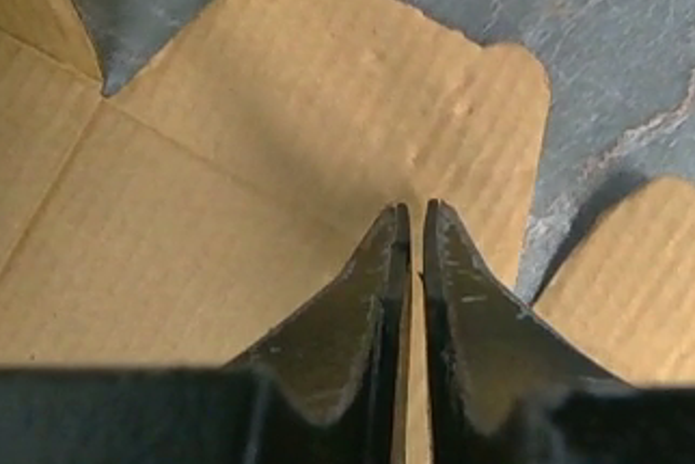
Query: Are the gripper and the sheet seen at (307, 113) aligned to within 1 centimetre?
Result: no
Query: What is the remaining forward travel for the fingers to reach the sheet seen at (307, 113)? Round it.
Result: 2 centimetres
